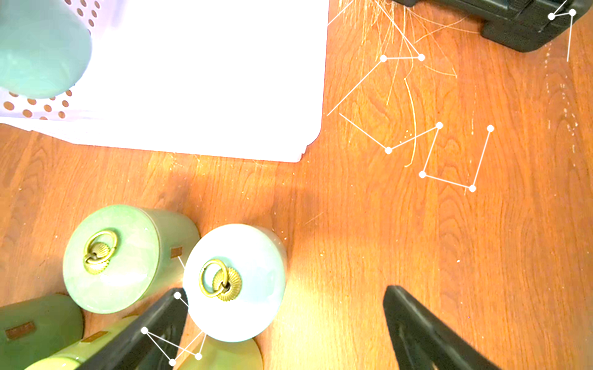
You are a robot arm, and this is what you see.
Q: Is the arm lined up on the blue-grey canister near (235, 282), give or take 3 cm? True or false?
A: false
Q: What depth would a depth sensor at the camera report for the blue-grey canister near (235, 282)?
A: 14.8 cm
